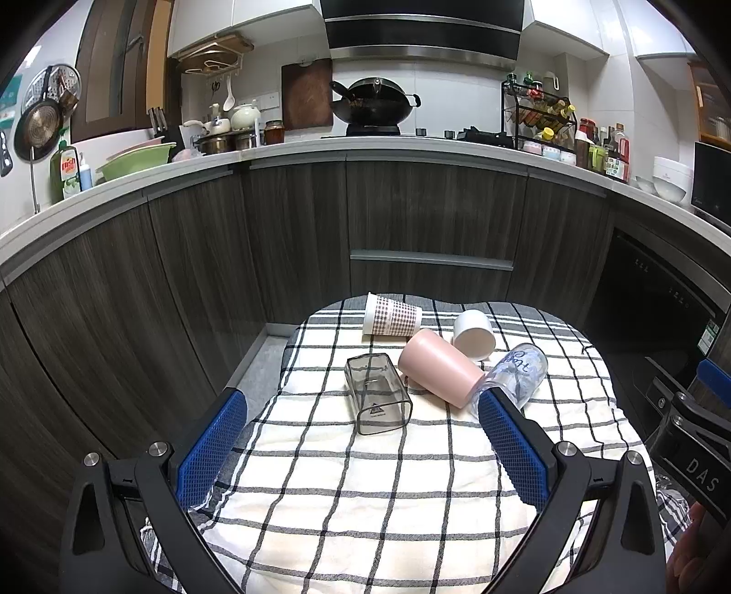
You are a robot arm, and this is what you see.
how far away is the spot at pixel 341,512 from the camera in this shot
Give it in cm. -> 23.5 cm.
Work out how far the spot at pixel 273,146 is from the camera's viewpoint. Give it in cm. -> 76.9 cm.
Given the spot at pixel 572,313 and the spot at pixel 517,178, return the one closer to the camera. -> The spot at pixel 517,178.
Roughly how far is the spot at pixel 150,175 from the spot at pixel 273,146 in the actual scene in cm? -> 43.9 cm.
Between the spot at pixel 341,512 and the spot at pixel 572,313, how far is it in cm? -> 116.6 cm.
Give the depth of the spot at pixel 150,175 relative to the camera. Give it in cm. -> 44.5 cm.
